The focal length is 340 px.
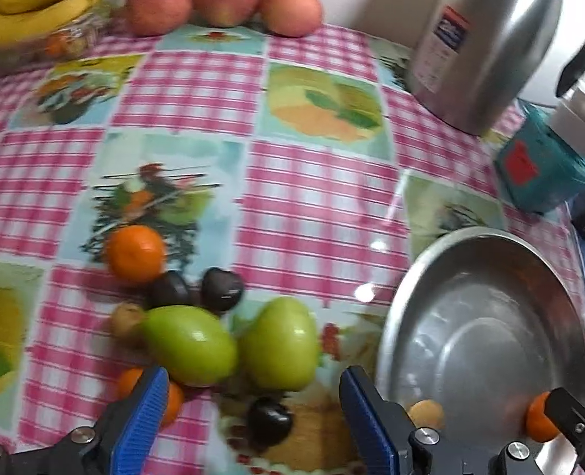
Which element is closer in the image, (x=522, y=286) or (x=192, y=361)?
(x=192, y=361)

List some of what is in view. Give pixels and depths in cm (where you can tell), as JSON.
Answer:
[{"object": "small brown fruit", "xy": [126, 323], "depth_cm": 15.4}, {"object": "steel thermos jug", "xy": [490, 23]}, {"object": "tangerine", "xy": [136, 251], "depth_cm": 16.6}, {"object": "bowl", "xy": [408, 289], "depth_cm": 18.2}]

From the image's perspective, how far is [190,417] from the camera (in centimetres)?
15.7

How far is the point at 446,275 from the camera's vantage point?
21.6 centimetres

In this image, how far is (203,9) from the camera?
0.31 metres

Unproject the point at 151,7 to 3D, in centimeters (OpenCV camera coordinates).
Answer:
(-13.9, -25.8, 27.6)

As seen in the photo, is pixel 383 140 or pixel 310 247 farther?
pixel 383 140

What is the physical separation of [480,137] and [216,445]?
38.7 cm

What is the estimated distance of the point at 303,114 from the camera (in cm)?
27.4

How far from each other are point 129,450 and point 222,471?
10.8 centimetres

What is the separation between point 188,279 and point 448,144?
27.3 cm

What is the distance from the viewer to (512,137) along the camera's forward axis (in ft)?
0.91

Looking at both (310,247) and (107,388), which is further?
(310,247)

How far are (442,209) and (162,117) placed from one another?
0.791 ft

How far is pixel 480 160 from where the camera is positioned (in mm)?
305

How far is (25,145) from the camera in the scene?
0.22 meters

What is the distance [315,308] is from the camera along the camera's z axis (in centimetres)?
20.0

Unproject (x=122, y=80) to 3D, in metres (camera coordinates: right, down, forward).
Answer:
(-0.154, -0.157, 0.264)
